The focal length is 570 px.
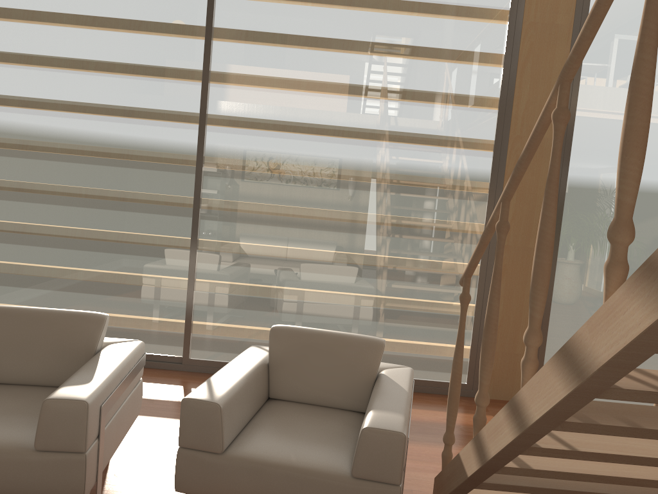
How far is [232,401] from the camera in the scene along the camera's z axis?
7.59 ft

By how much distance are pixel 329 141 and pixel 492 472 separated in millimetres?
2695

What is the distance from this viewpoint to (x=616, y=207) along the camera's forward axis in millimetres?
1225

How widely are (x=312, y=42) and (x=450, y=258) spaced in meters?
1.86

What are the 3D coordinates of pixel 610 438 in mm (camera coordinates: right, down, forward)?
(965, 655, 1951)

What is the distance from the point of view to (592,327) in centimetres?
125

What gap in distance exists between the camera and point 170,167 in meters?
4.18

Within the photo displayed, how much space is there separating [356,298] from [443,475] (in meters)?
1.87

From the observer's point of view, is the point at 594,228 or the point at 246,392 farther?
the point at 594,228

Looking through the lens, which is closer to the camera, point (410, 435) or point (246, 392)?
point (246, 392)

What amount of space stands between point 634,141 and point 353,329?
321 centimetres

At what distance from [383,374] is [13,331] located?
177 centimetres

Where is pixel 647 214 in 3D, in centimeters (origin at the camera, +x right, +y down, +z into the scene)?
(234, -24, 419)

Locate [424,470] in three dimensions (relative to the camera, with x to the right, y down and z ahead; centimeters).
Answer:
(51, 119, 305)

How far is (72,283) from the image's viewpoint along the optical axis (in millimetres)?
4260

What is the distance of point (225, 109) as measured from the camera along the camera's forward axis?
4.11m

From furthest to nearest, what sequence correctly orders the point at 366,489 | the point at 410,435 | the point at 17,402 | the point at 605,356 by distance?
the point at 410,435 → the point at 17,402 → the point at 366,489 → the point at 605,356

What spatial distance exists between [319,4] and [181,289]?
230 centimetres

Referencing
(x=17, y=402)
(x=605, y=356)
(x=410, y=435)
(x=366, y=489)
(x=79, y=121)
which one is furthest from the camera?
(x=79, y=121)

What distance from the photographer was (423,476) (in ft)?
9.76

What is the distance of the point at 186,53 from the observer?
4106mm

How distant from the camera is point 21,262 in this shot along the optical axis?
4.24 m

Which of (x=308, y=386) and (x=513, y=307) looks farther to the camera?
(x=513, y=307)
